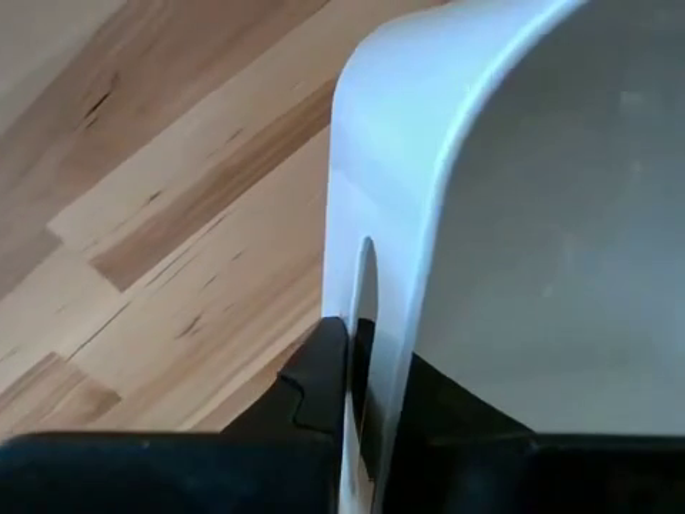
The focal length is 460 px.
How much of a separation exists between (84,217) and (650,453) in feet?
0.659

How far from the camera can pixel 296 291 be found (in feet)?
0.824

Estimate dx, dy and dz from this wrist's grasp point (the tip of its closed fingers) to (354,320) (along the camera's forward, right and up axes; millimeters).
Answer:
(-9, -1, 6)

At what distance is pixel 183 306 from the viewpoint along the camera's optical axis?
22.3cm

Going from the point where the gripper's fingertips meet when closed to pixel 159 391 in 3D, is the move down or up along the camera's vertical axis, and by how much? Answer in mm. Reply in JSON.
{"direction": "down", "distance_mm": 50}

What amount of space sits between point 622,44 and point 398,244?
0.430 feet

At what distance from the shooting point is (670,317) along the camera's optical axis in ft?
0.664

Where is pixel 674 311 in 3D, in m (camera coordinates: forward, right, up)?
(0.202, 0.139, -0.023)

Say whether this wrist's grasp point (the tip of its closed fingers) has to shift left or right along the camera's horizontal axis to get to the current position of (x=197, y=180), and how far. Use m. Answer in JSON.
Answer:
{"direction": "left", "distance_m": 0.068}

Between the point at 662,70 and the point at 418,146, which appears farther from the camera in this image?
the point at 662,70

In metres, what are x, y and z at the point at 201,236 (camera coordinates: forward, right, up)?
(0.213, -0.066, 0.010)

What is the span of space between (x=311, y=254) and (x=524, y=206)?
11.2cm

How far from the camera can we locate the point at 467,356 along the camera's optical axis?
0.181 m

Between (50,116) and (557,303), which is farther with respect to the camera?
(557,303)

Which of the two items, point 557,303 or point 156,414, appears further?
point 156,414

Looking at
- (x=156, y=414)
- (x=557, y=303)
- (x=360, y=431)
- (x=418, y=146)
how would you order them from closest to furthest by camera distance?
(x=418, y=146), (x=360, y=431), (x=557, y=303), (x=156, y=414)

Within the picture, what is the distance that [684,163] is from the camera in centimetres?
18.2

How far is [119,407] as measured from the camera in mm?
227

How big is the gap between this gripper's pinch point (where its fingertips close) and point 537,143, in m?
0.103

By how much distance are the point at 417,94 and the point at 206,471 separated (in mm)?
64

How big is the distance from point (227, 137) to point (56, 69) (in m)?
0.069

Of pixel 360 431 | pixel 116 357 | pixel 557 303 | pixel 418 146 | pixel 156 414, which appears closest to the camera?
pixel 418 146

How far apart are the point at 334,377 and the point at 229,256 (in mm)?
161

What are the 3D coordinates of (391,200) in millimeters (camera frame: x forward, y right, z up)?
(80, 8, 10)

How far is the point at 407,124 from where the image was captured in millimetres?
77

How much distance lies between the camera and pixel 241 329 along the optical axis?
0.244 m

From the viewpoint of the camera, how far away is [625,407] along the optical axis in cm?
19.0
